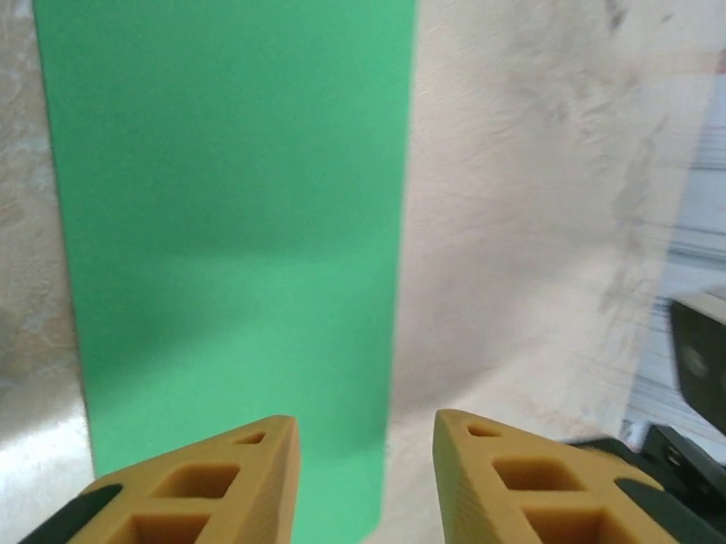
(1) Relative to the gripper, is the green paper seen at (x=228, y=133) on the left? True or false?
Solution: true
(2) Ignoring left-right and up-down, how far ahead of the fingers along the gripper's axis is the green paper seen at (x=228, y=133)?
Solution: About 3.9 centimeters, forward only.
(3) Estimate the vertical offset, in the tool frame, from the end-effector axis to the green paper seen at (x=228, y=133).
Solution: The gripper should go 5.5 centimeters up.
